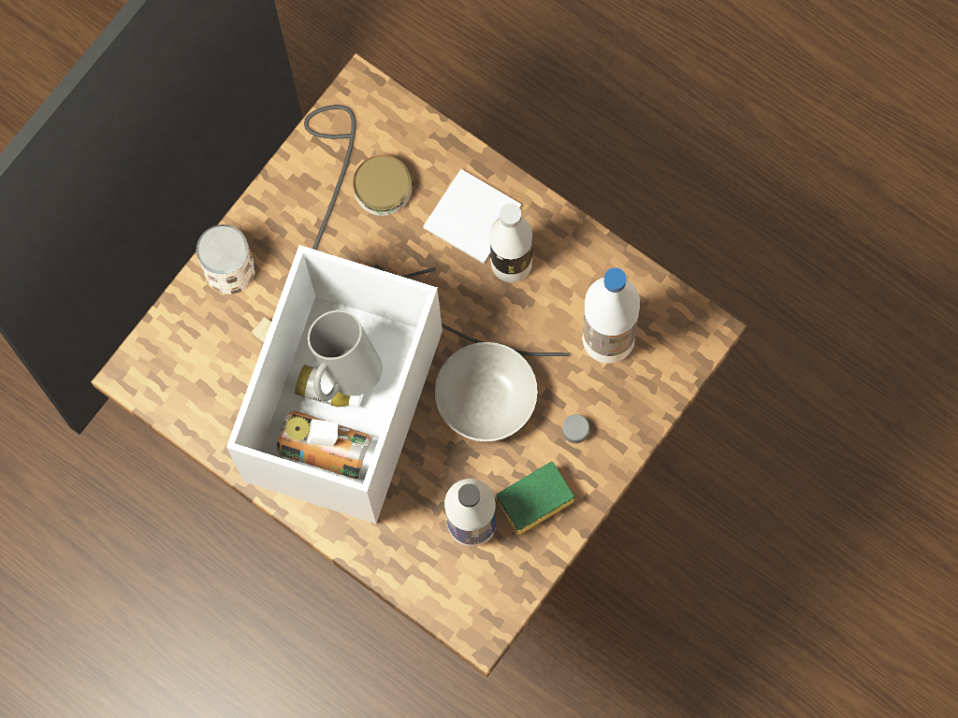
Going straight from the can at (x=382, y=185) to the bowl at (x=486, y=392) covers 0.34 m.
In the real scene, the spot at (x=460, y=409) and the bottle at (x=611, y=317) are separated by 0.30 m, point to point.
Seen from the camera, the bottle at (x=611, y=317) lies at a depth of 3.58 m.
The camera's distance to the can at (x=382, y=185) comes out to 3.82 m.
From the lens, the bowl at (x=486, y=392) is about 3.77 m away.
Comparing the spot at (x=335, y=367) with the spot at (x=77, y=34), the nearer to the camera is the spot at (x=335, y=367).
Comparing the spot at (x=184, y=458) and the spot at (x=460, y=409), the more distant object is the spot at (x=184, y=458).
